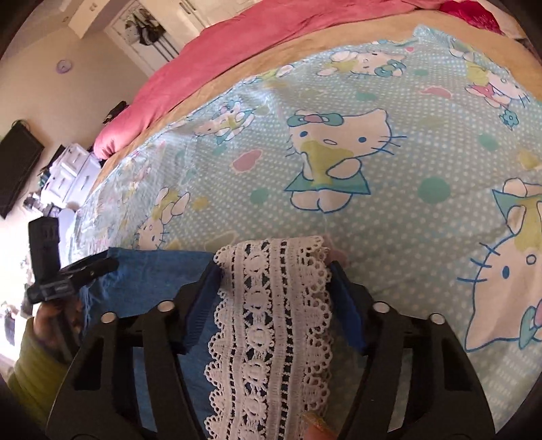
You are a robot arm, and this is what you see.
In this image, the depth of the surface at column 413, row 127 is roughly 12.5cm.
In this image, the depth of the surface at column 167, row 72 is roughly 54.9cm.
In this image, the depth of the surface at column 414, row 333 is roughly 5.7cm.
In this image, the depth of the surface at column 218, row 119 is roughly 29.4cm.
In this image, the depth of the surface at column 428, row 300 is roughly 7.3cm.
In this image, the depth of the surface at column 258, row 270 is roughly 10.2cm.
